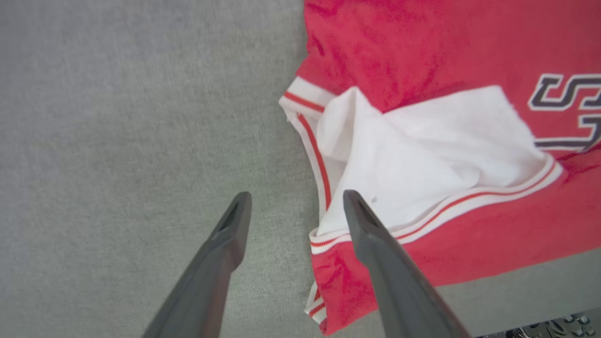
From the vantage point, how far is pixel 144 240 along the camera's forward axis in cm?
15.7

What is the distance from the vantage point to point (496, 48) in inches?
5.70

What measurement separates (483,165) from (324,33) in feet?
0.436

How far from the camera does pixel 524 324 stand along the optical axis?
0.618ft

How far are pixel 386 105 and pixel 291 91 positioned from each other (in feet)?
0.199

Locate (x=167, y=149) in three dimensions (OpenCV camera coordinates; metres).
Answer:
(-0.085, -0.007, 0.151)

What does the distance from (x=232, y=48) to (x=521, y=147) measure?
7.87 inches

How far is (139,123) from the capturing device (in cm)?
15.0

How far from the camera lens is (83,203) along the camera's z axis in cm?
15.5

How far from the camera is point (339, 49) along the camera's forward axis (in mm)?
138

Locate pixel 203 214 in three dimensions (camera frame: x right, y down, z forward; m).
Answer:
(-0.063, 0.037, 0.155)

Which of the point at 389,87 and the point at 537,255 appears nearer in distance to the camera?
the point at 389,87

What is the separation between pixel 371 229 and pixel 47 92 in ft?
0.729

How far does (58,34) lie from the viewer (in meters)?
0.148

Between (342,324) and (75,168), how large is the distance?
22.2cm

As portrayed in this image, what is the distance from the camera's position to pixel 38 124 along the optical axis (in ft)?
0.500

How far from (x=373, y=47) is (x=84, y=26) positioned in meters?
0.191

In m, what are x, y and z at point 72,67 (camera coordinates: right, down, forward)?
(-0.152, -0.063, 0.149)

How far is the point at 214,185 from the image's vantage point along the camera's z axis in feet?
0.502
